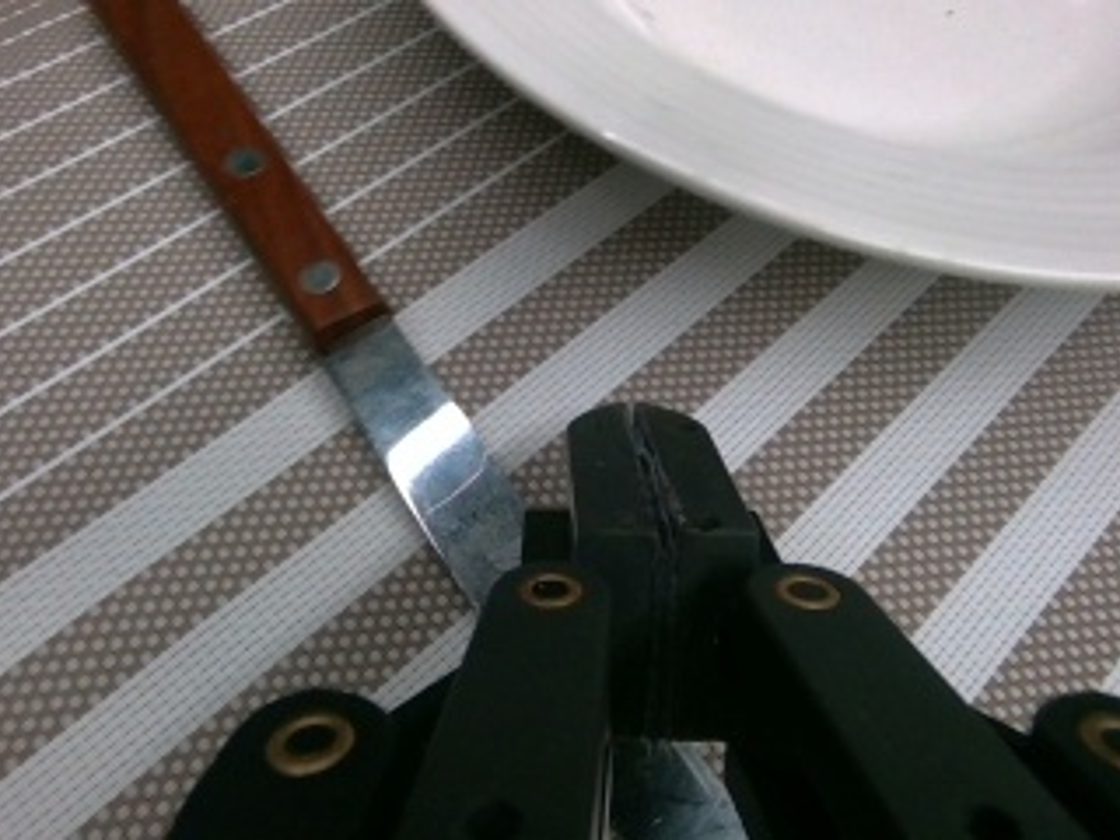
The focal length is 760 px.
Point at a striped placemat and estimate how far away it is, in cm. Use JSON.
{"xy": [127, 558], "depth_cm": 10.6}
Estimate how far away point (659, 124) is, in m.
0.10
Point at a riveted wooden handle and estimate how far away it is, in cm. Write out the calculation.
Location: (232, 148)
Edges: (208, 177), (269, 136)
Size in pixels = √((269 − 208)² + (177 − 136)²) = 73 px
Real size ≈ 1.3 cm
Distance from the camera = focal length × real size ÷ size in pixels = 760 × 1.3 ÷ 73 = 13.5 cm
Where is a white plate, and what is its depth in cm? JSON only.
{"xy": [1118, 124], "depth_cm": 13.5}
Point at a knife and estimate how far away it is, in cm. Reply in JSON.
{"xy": [463, 498], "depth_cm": 11.2}
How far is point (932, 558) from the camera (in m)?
0.11
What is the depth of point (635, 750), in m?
0.08
